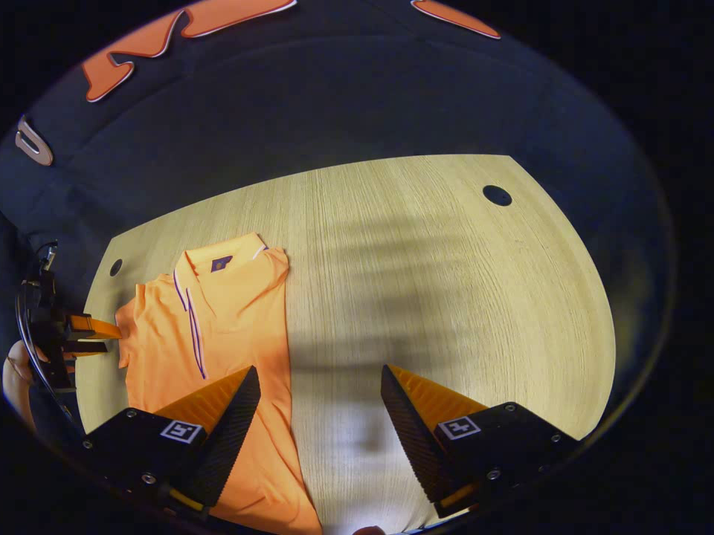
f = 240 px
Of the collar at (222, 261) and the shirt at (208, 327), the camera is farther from the collar.
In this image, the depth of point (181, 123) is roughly 0.232 m.
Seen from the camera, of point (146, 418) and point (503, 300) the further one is point (503, 300).
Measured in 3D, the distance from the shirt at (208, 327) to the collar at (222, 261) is 0.122 m.
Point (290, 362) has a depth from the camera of 0.238 m.
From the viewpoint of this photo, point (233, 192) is 0.431 m away.
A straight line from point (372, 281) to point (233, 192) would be 0.369 m long.
